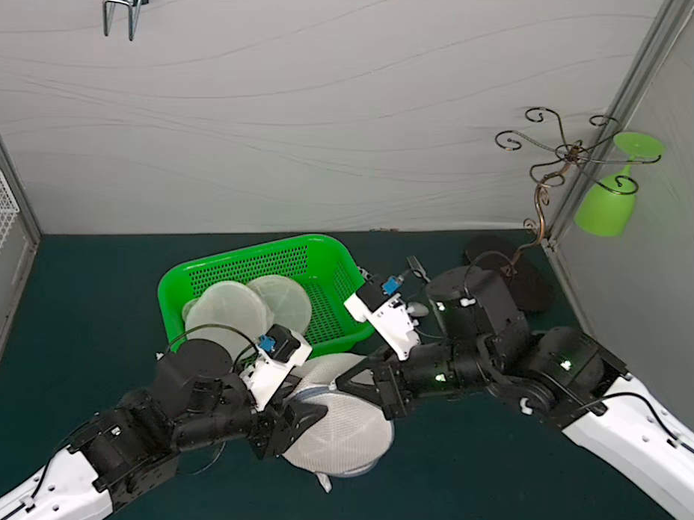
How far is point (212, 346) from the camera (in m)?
0.562
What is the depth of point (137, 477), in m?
0.507
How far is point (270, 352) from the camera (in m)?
0.590
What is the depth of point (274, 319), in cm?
103.6
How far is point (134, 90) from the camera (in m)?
1.005
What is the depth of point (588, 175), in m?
1.126
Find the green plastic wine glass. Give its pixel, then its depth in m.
(608, 208), 0.966 m
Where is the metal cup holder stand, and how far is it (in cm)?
(576, 152), 91.8 cm
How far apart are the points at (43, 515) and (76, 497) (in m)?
0.029
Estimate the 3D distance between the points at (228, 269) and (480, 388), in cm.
63.0
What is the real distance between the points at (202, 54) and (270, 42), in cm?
12.1
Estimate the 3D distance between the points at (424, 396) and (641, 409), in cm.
20.1
